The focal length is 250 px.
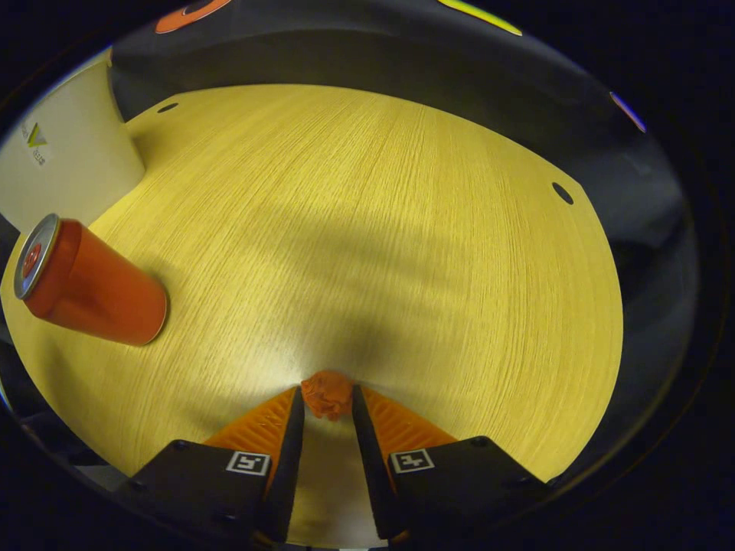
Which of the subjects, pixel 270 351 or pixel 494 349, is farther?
pixel 494 349

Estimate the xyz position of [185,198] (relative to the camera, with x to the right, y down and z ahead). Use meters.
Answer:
(-0.168, -0.087, 0.175)

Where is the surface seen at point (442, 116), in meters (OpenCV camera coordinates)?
(0.147, -0.316, 0.334)

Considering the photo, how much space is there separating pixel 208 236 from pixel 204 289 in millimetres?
52

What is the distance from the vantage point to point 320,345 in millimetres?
147

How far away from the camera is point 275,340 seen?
0.14 m

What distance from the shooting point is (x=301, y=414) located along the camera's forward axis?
10.6 centimetres

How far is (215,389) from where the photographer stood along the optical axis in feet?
0.39

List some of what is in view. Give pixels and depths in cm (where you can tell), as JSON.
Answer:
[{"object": "pop can", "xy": [89, 283]}, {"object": "small orange crumpled paper", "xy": [327, 399], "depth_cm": 12.2}, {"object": "wooden table", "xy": [373, 214], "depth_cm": 19.9}]

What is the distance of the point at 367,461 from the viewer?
2.71 inches

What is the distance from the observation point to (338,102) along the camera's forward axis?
29.7cm

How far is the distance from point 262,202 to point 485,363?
23.2 cm

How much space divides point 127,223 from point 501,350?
37.4 centimetres

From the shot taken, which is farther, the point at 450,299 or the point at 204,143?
the point at 204,143

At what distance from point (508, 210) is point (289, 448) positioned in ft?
1.01

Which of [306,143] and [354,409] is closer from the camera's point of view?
[354,409]

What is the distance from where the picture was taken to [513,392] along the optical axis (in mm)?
155

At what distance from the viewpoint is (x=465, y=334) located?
16.9 centimetres
